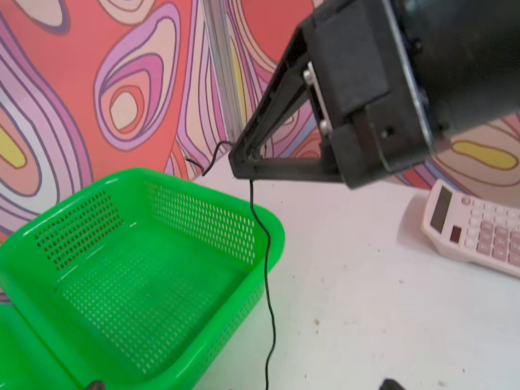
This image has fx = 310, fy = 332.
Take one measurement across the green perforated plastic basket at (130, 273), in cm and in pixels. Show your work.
True size ≈ 26.9 cm
Opposite edges: (53, 351), (241, 199)
Size in pixels = √((241 − 53)² + (351 − 199)²) = 242 px
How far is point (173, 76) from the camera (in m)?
0.63
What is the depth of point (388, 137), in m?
0.10
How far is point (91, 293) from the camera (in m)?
0.48
